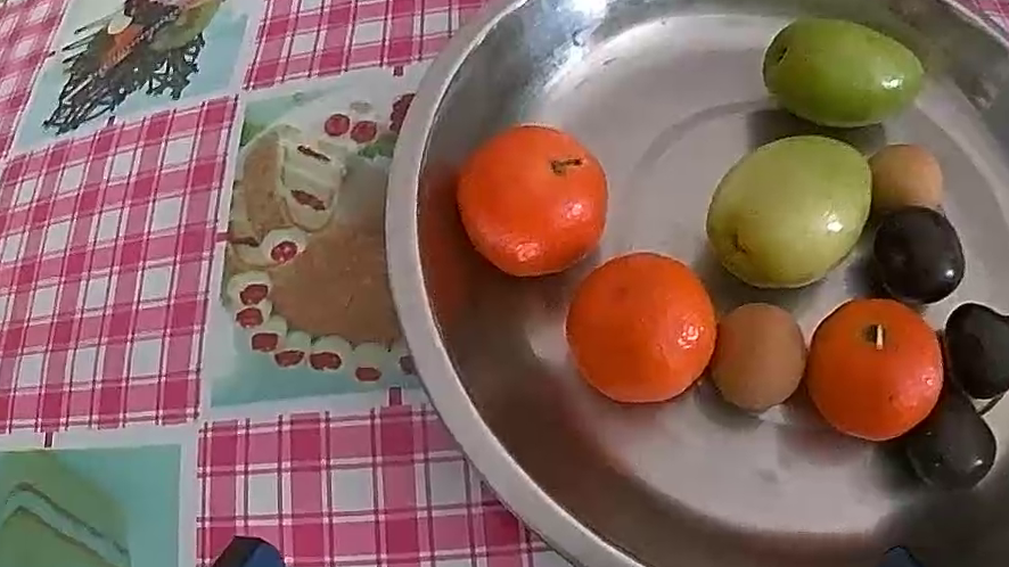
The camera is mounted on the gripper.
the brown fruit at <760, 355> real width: 2cm
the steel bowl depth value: 17cm
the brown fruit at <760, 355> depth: 16cm
